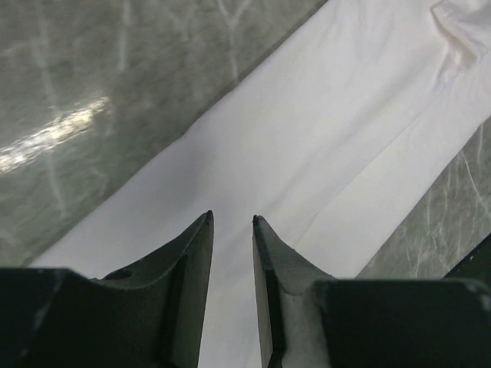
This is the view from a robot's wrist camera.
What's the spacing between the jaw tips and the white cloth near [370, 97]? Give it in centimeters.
20 centimeters
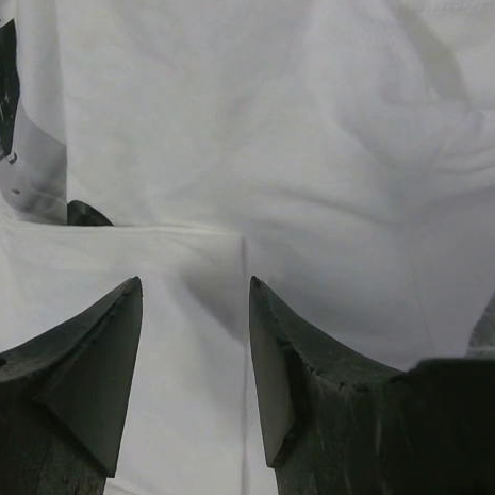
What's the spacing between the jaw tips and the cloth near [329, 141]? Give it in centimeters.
7 centimeters
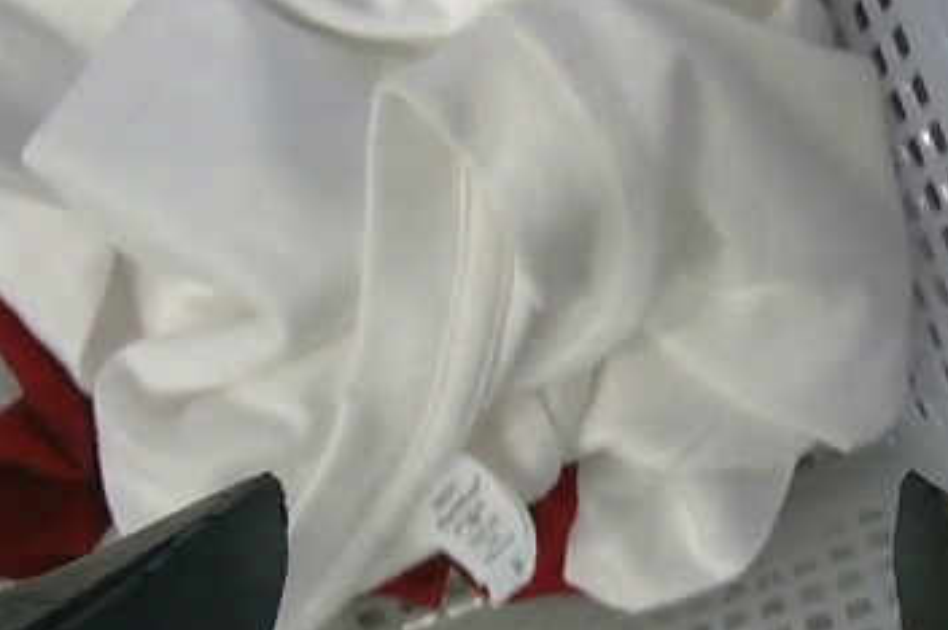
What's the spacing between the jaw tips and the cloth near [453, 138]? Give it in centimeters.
8 centimeters
